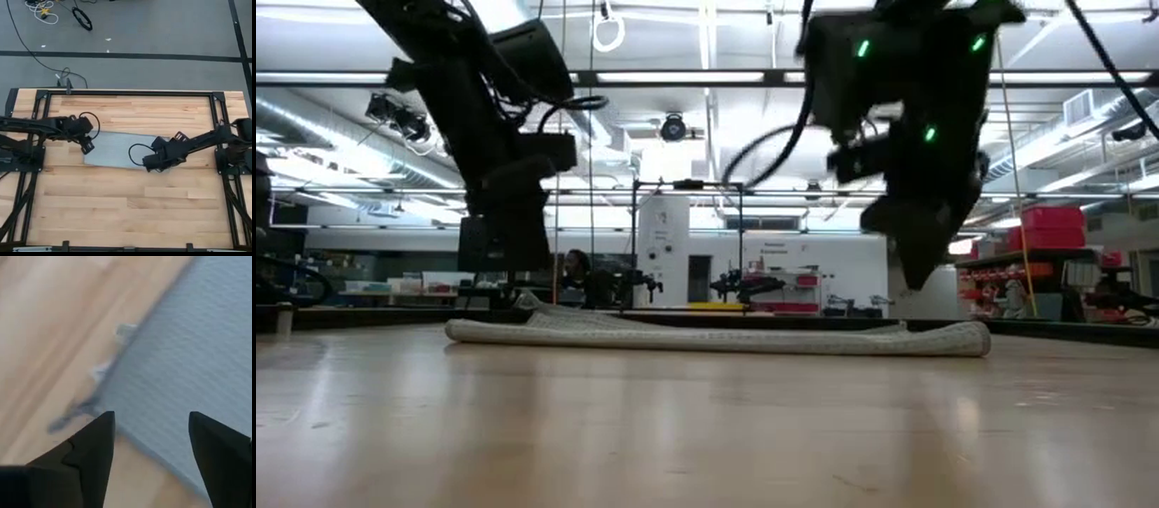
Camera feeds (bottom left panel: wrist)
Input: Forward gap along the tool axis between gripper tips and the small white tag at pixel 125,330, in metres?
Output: 0.093m.
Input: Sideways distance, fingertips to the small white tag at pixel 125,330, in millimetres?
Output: 16mm left.
